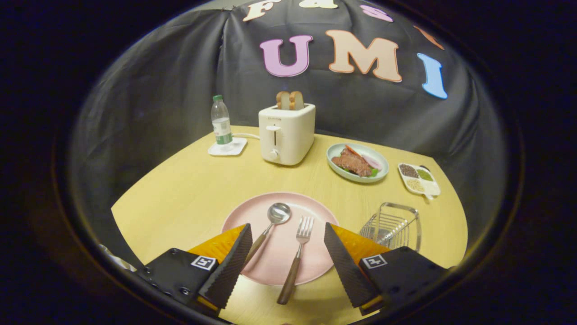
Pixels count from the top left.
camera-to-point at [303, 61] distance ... 51.9 centimeters
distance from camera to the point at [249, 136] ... 63.3 centimeters
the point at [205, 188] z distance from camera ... 34.7 centimeters
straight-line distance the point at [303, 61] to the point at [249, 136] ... 49.7 centimeters
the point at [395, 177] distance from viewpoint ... 37.3 centimeters
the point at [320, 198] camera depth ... 32.6 centimeters
